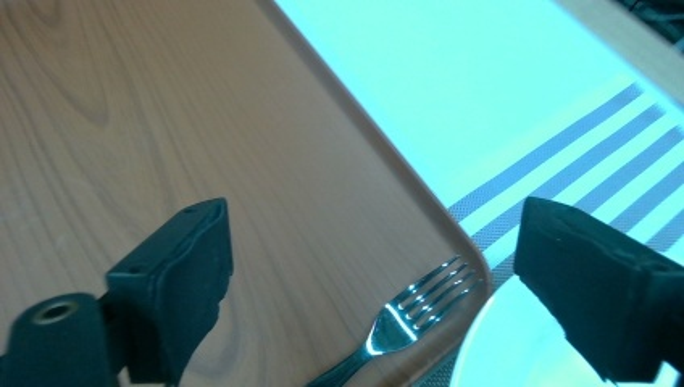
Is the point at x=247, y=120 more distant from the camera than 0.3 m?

no

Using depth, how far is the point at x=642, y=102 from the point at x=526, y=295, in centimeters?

Looks like 23.3 cm.

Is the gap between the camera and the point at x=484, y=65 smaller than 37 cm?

yes

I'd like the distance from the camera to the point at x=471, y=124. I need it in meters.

Somewhere near 0.262 m.

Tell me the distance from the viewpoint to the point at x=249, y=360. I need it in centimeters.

That's 17.9 cm.

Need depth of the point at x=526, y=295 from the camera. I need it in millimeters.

176 mm.

